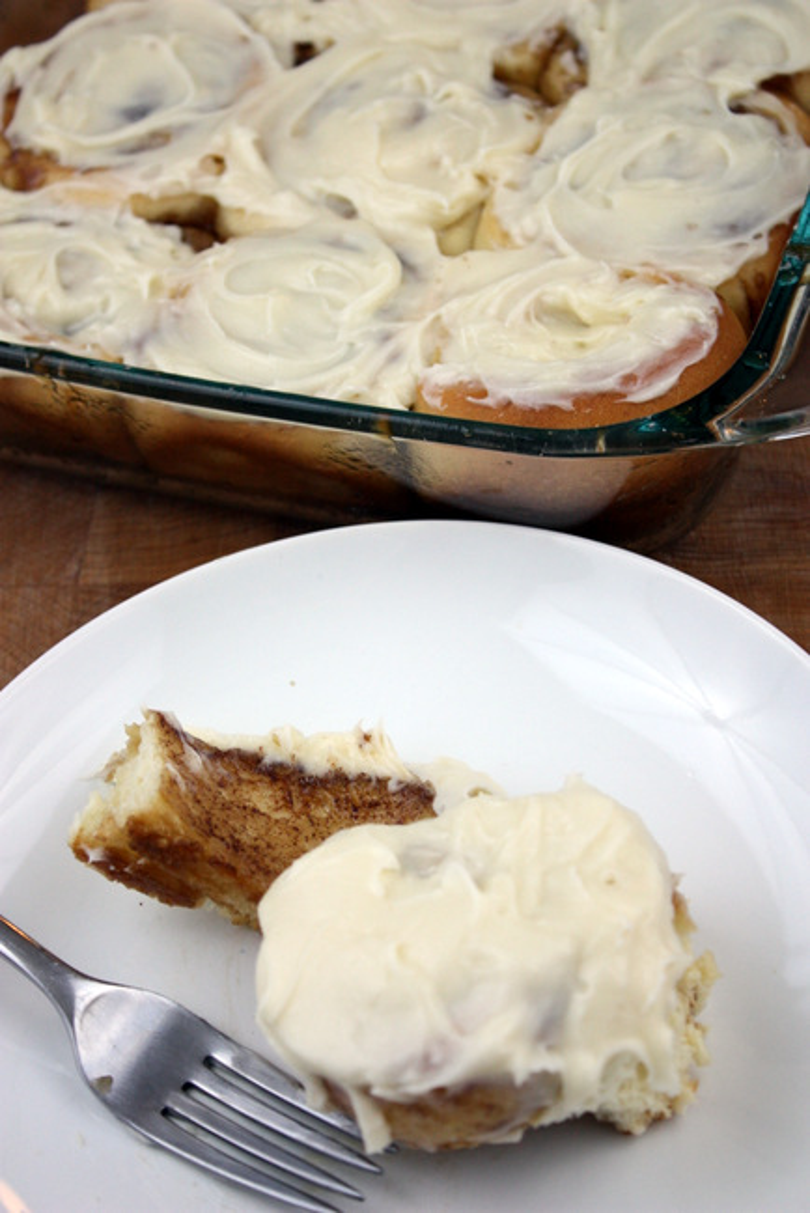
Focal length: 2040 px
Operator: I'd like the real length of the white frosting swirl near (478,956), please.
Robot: 8 centimetres
